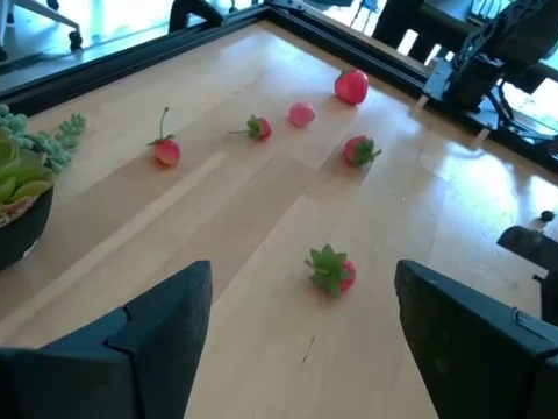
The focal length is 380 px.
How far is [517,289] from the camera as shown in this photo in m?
0.392

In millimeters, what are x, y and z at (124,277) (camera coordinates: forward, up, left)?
(260, -48, 109)

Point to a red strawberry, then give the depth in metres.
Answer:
(333, 270), 0.296 metres

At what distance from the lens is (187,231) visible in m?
0.307

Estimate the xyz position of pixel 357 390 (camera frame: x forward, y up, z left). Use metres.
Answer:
(0.263, -0.126, -0.054)

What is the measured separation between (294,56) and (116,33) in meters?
2.095

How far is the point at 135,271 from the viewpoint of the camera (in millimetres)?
267

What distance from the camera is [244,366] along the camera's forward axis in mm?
248

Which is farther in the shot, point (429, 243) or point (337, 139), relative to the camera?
point (337, 139)

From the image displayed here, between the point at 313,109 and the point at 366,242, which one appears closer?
the point at 366,242

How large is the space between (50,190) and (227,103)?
27.1 cm

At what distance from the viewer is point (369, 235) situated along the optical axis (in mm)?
377

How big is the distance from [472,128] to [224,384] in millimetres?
564

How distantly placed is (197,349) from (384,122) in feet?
1.679

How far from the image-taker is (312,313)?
11.56 inches

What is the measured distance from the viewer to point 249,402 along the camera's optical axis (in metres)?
0.233

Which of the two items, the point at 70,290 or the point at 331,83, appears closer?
the point at 70,290

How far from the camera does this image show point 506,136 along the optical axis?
60.3 centimetres
